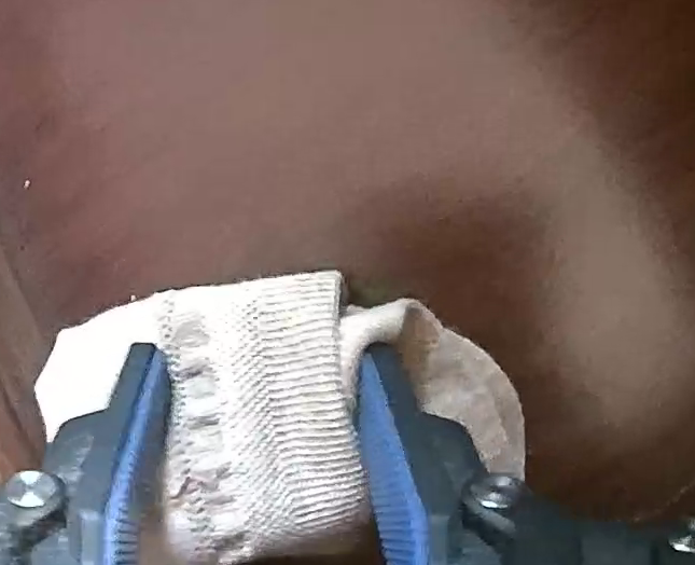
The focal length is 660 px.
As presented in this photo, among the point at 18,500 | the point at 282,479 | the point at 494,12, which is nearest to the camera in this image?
the point at 18,500

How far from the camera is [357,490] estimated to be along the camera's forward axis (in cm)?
10.2

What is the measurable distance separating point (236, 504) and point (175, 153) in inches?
3.08

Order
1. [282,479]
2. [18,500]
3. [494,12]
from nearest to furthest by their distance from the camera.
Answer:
[18,500] → [282,479] → [494,12]

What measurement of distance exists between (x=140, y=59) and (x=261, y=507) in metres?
0.099

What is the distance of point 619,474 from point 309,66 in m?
0.109

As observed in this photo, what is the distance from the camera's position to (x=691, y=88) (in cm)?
12.0

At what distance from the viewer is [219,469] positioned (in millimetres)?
98

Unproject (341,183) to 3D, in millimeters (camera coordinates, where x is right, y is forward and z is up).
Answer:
(-1, 135, 20)

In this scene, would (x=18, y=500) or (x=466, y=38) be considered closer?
(x=18, y=500)

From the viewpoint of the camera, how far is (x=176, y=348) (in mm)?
104

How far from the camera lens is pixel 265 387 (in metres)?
0.103

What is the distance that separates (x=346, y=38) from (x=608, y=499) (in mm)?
114

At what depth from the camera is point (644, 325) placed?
0.418 ft

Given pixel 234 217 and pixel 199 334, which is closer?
pixel 199 334

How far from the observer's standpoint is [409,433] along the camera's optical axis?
0.093 meters

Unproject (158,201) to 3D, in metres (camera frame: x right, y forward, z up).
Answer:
(-0.041, 0.142, 0.018)

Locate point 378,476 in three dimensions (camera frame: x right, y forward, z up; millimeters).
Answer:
(5, 94, -28)

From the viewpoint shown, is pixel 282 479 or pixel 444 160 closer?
pixel 282 479

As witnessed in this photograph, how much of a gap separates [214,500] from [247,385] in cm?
1.9

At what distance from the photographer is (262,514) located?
9.7 centimetres

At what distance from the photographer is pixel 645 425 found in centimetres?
13.0
